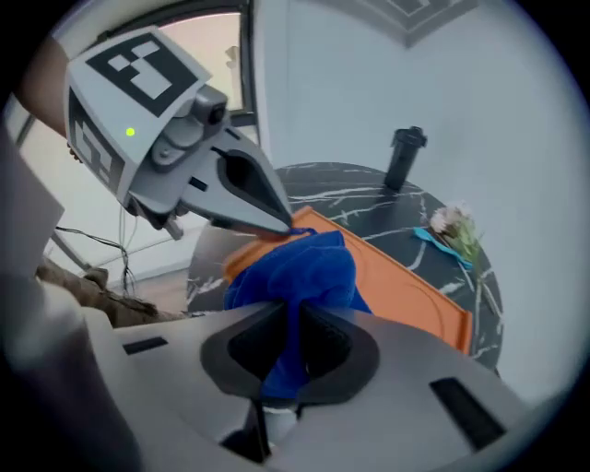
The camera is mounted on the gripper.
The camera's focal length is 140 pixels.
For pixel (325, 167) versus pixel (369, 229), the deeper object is pixel (325, 167).
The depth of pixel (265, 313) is 8cm.
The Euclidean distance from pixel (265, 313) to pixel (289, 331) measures 4cm.
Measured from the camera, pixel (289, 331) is 10cm away.
